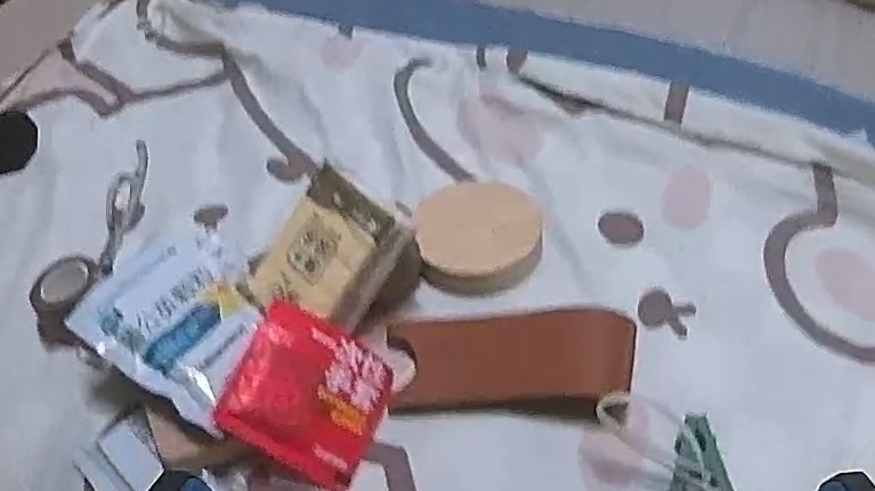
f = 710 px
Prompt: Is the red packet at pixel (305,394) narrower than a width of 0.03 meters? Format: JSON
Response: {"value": false}

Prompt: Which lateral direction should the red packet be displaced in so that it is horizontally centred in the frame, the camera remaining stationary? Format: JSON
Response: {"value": "right"}

